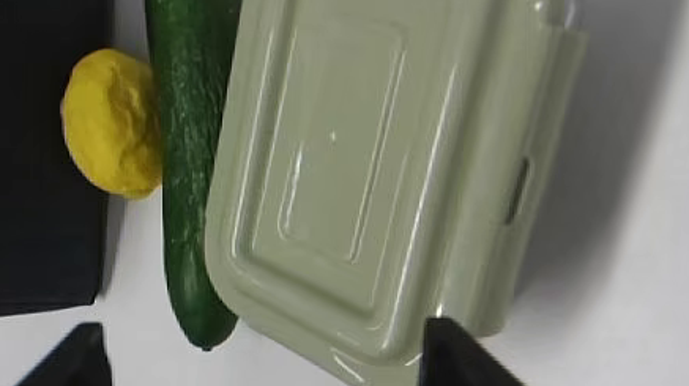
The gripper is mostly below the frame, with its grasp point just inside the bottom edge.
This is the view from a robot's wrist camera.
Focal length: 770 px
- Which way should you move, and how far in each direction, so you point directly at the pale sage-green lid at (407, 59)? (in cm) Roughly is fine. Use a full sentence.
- Before approaching the pale sage-green lid, the arm must first move 4 cm right and 3 cm up.
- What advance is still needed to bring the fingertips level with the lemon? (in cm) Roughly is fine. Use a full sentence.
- Depth-wise, along the approach, the lemon lies in front of the fingers by 22 cm.
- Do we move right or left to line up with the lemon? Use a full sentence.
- To line up with the lemon, the gripper must shift left.
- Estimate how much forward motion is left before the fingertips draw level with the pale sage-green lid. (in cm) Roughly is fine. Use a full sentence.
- The fingertips would draw level with the pale sage-green lid after a forward move of 10 cm.
